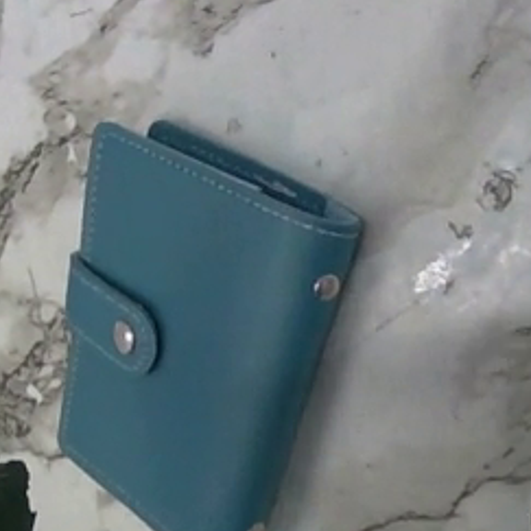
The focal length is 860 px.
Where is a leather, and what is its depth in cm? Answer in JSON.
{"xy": [206, 252], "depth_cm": 21.1}
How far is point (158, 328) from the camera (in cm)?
22.8
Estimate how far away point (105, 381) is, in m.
0.25
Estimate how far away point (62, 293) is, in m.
0.28
